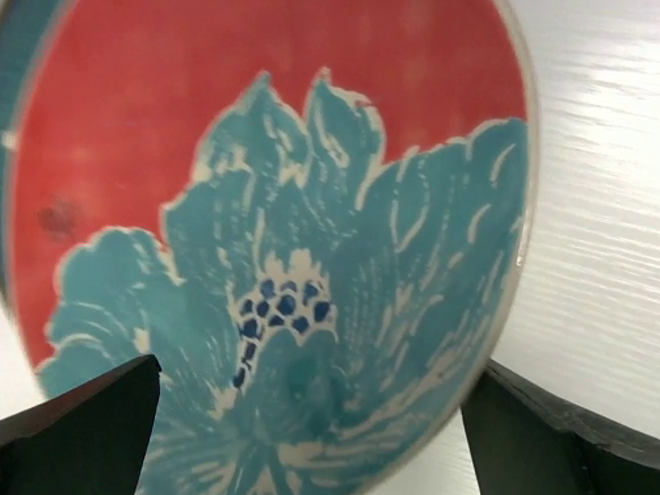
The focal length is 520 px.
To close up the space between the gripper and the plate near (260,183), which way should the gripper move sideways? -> left
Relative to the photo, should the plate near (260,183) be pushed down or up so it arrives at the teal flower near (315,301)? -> down
